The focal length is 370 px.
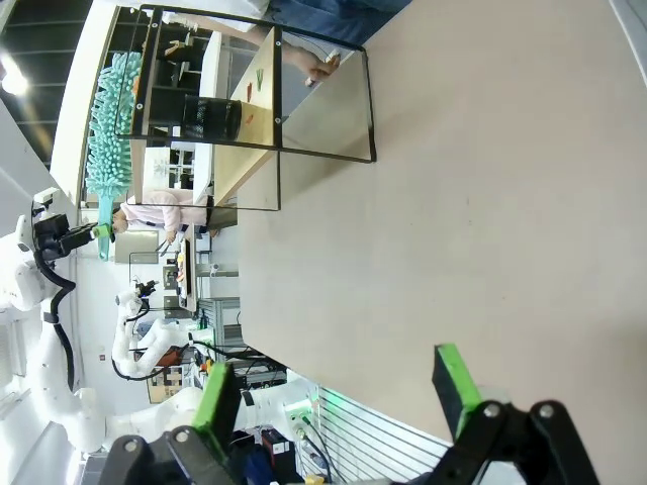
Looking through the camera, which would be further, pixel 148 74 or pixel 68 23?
pixel 68 23

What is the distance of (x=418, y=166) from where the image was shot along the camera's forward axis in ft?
1.465

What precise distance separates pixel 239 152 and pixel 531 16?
0.490m

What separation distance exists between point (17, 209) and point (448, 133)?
3903 millimetres

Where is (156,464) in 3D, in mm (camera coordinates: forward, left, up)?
(98, 56, -72)

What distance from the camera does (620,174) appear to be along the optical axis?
0.218 m

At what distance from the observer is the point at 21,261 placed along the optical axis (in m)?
0.568

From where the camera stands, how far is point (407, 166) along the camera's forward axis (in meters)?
0.464

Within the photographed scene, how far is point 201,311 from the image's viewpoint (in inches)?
105.43

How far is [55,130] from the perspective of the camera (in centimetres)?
359.4

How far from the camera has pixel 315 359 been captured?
0.709 meters

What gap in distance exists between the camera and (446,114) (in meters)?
0.397

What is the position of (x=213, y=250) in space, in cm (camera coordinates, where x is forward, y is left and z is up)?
(434.7, 136.4, -0.1)

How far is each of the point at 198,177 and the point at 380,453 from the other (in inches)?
75.08

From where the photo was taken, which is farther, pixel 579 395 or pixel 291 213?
pixel 291 213

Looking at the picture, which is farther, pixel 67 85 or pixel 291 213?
pixel 67 85

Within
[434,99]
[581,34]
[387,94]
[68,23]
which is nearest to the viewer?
[581,34]

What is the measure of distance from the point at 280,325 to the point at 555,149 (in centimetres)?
74.0

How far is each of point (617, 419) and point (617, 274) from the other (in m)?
0.123

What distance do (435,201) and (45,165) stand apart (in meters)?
5.047

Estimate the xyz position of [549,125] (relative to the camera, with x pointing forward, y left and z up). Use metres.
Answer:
(0.277, -0.207, 0.115)

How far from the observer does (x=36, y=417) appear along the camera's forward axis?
2.644m

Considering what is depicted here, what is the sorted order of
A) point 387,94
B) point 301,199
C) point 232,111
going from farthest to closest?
point 301,199, point 232,111, point 387,94
